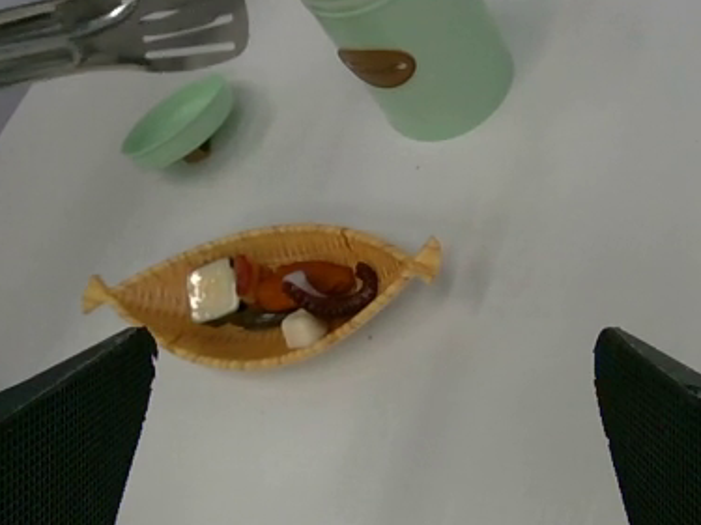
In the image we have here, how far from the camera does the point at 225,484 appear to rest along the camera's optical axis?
0.50 meters

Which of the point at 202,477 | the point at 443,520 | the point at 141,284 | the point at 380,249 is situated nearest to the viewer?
the point at 443,520

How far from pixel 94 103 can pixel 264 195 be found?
29.6 cm

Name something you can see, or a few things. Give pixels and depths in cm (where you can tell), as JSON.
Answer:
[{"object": "lid", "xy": [178, 124]}, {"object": "tray", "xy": [126, 290], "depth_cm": 56.1}]

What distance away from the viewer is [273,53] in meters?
0.68

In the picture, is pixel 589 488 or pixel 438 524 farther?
pixel 438 524

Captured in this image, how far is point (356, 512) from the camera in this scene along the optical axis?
44.3cm

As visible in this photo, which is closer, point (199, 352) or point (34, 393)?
point (34, 393)

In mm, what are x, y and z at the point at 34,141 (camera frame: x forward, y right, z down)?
(809, -344, -133)

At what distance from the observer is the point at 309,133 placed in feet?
1.99

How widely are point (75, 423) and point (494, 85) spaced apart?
0.45 metres

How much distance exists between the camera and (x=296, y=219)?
0.57 meters

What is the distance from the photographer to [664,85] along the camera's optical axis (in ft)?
1.54

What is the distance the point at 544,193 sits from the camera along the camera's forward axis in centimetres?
47.6

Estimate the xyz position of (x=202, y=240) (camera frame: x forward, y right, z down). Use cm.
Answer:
(61.2, -12.2, -1.9)

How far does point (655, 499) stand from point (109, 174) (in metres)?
0.67

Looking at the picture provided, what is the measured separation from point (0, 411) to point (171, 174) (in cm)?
58.8

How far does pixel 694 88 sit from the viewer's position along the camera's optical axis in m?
0.46
